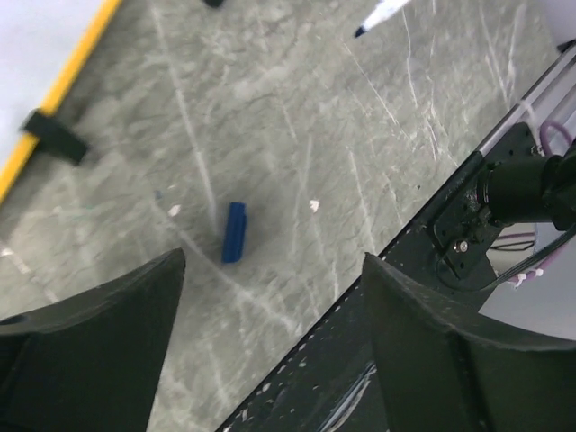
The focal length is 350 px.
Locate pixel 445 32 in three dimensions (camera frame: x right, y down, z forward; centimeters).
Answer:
(16.3, -19.0, 35.8)

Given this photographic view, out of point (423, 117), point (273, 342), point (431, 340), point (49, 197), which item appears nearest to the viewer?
point (431, 340)

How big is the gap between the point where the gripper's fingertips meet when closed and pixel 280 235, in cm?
11.5

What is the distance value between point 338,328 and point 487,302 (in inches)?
7.34

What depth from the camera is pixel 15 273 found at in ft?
0.626

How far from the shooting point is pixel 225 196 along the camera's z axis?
246 mm

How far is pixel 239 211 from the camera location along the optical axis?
9.63 inches

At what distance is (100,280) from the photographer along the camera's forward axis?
0.687 feet

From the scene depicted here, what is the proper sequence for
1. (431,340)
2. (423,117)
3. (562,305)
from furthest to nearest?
(562,305) > (423,117) > (431,340)

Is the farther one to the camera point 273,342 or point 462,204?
point 462,204

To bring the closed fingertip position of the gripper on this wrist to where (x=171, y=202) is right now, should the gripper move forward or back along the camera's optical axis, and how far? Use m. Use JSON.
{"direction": "forward", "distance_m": 0.080}

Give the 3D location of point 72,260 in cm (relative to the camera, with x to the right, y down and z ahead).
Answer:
(-12.5, 2.5, 20.3)

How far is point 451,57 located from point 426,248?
0.201 meters

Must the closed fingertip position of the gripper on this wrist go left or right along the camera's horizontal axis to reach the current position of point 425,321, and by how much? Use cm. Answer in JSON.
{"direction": "right", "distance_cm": 3.9}

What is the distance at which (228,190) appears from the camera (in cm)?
24.7

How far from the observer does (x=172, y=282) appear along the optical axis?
0.434ft

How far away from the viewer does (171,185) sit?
0.230m

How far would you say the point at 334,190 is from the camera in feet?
0.943

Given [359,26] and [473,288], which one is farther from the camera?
[473,288]

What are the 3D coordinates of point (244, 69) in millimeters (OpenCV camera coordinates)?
(-31, -108, 256)

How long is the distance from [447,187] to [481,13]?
0.683 feet

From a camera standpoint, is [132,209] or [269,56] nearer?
[132,209]

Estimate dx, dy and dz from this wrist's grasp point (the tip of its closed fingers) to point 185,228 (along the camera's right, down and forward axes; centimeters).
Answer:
(-6.1, -1.1, 8.4)

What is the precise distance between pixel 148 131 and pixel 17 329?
18.1 cm

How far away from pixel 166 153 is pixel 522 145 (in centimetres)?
38.5

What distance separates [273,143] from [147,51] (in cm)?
10.3

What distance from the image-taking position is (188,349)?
0.758 ft
